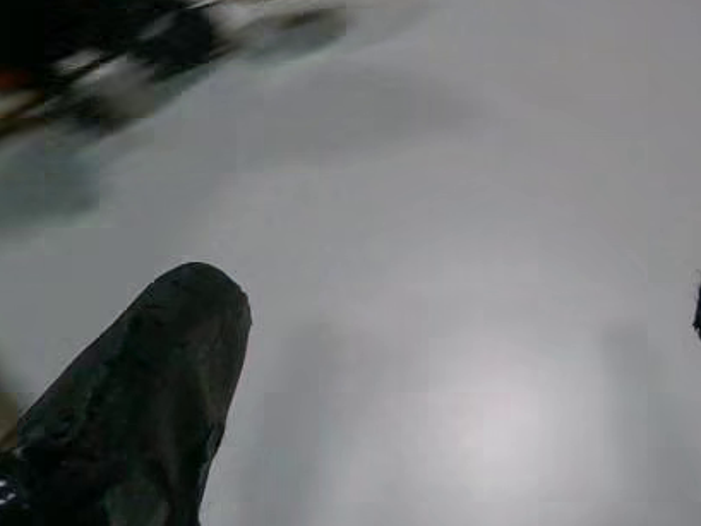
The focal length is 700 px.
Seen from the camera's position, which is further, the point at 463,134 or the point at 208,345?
the point at 463,134

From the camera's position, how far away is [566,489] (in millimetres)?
156

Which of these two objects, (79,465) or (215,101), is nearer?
(79,465)

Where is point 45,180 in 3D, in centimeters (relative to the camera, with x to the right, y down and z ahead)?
(-10.6, -2.9, 25.5)

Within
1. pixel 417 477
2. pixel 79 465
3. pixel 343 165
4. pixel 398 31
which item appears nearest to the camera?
pixel 79 465

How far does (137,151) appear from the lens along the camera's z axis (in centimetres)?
26.2

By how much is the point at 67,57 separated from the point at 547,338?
0.214 meters

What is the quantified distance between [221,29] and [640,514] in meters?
0.264

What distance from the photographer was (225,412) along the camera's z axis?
9.5 centimetres

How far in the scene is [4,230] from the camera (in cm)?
23.9

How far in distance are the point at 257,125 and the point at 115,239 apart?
70 mm

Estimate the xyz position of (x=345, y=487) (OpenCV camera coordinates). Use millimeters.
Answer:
(-1, 52, 164)

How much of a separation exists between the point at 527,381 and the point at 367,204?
8.4 cm

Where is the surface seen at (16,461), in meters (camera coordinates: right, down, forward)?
(-0.029, 0.018, 0.065)

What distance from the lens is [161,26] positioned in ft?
0.975

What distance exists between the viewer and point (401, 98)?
0.898ft

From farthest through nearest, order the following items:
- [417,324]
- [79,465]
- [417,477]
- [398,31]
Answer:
[398,31] → [417,324] → [417,477] → [79,465]

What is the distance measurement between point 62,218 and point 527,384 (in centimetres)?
16.1

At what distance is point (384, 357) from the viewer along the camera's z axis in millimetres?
189

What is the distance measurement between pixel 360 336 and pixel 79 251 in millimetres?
98

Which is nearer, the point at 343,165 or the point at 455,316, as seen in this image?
the point at 455,316

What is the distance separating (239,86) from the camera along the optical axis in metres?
0.288

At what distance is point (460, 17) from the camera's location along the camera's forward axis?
0.315 metres
